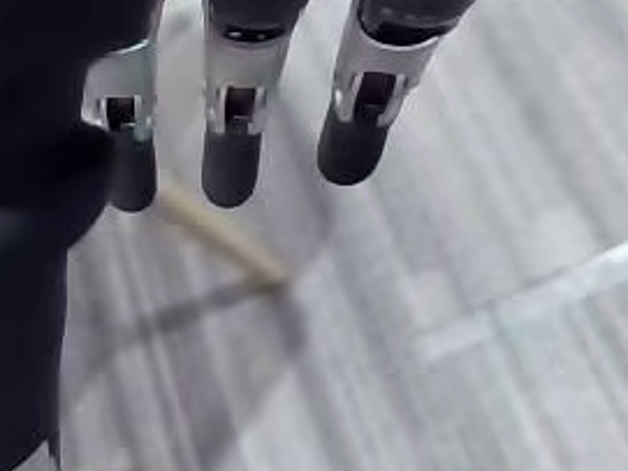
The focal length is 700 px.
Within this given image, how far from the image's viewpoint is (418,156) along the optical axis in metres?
0.701

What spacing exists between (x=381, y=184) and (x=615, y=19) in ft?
0.731

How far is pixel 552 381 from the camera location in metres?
0.593

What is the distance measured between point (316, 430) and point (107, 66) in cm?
53.8

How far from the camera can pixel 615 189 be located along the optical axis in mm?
639

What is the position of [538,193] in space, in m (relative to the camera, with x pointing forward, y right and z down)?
(0.655, 0.182, -0.030)

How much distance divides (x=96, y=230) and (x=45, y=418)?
0.767 meters

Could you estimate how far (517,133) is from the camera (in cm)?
68.2

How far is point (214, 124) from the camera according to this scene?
17.4 cm

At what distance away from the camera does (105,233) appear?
798 millimetres

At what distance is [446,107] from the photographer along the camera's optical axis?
0.711 m

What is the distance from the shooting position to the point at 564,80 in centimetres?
68.7

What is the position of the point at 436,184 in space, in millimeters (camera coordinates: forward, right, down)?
(686, 106, -42)

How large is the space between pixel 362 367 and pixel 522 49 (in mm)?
312

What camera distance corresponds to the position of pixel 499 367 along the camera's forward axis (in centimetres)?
60.8

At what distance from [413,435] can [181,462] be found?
0.223 m

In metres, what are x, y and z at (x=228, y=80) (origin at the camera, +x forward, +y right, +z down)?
(0.162, -0.019, -0.034)

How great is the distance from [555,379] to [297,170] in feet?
1.012
